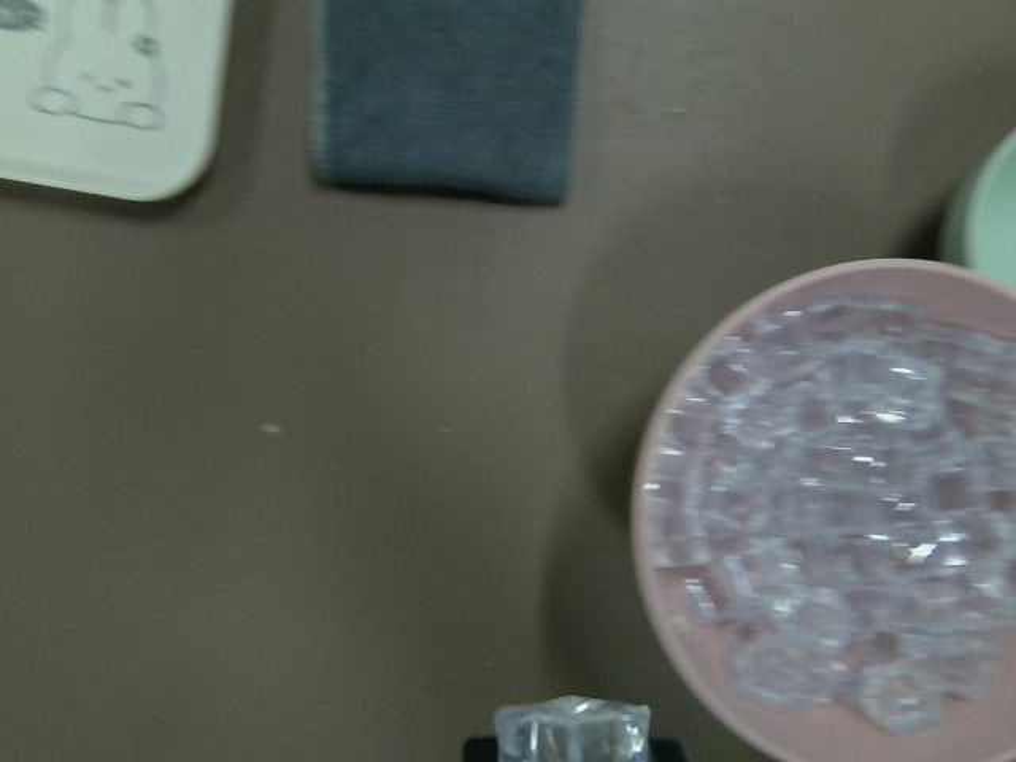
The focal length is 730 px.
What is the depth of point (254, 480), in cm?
35.8
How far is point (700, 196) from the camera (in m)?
0.365
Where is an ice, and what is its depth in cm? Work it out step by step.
Location: (569, 729)
Opposite edges: (496, 729), (648, 729)
Size in pixels = 648 − 496 = 152 px
True size ≈ 2.9 cm
Depth = focal length × true size ÷ size in pixels = 730 × 2.9 ÷ 152 = 13.9 cm
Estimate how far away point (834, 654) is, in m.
0.310
